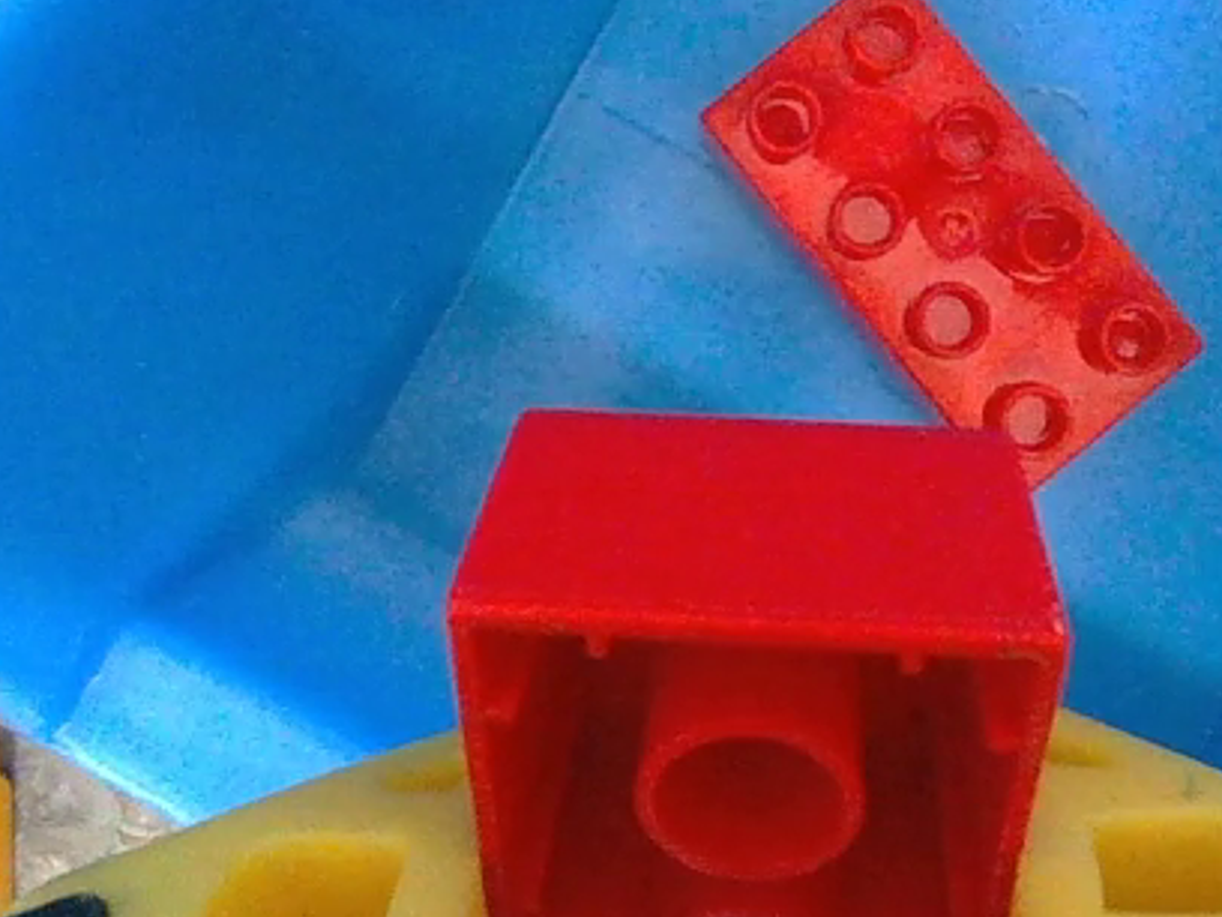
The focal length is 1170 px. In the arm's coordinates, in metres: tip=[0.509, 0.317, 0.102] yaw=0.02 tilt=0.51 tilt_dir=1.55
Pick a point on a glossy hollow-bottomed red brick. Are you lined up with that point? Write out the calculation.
Glossy hollow-bottomed red brick: at (759, 597)
Where the gripper would land: (739, 768)
Offset right in the image ≈ 0.000 m
Offset up in the image ≈ 0.019 m
Image right, in the arm's axes = (cos(yaw), sin(yaw)) = (cos(0.02), sin(0.02)) = (1.000, 0.020)
Image up, in the arm's axes = (-sin(yaw), cos(yaw)) = (-0.020, 1.000)
Move = offset right · image right + offset up · image up = 0.000 · (1.000, 0.020) + 0.019 · (-0.020, 1.000) = (0.000, 0.019) m
New position = tip + move = (0.509, 0.317) + (0.000, 0.019) = (0.509, 0.336) m
Distance to move = √(0.000² + 0.019²) = 0.019 m
Lined up (within 0.02 m)? 0.019 < 0.02, so yes
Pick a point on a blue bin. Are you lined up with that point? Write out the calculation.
Blue bin: at (217, 205)
Where the gripper would land: (739, 768)
Offset right in the image ≈ -0.039 m
Offset up in the image ≈ 0.045 m
Image right, in the arm's axes = (cos(yaw), sin(yaw)) = (cos(0.02), sin(0.02)) = (1.000, 0.020)
Image up, in the arm's axes = (-sin(yaw), cos(yaw)) = (-0.020, 1.000)
Move = offset right · image right + offset up · image up = -0.039 · (1.000, 0.020) + 0.045 · (-0.020, 1.000) = (-0.040, 0.044) m
New position = tip + move = (0.509, 0.317) + (-0.040, 0.044) = (0.469, 0.361) m
Distance to move = √((-0.040)² + 0.044²) = 0.059 m
Lined up (within 0.02 m)? 0.059 ≥ 0.02, so no
